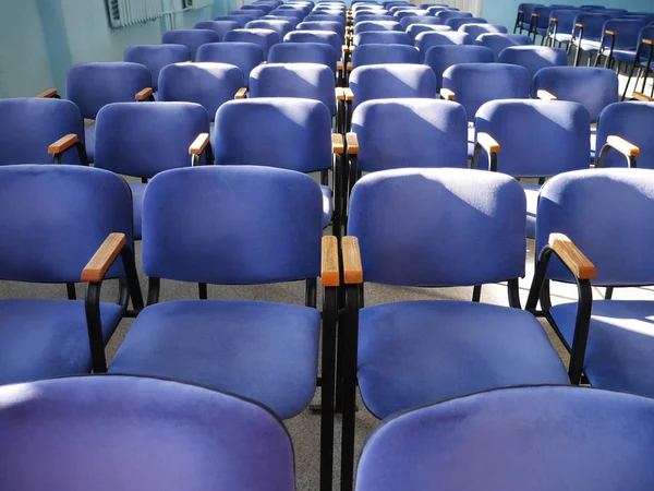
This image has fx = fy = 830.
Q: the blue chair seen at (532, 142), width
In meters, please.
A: 0.50 meters
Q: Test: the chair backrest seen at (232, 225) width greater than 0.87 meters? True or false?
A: False
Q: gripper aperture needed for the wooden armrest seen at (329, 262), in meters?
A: 0.04 meters
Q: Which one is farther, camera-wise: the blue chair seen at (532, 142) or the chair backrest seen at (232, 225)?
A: The blue chair
